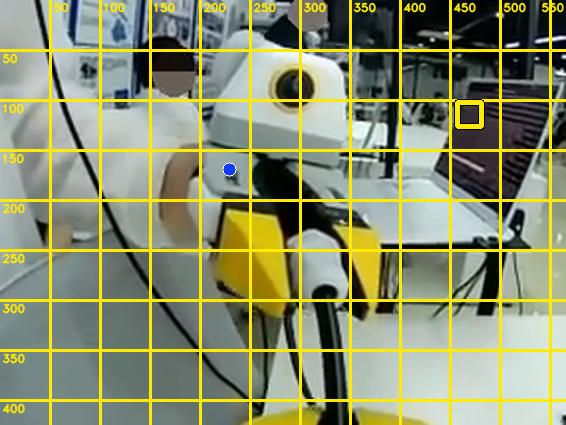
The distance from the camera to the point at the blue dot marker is 0.216 m.
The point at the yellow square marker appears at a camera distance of 0.765 m.
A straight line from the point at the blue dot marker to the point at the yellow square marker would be 0.701 m long.
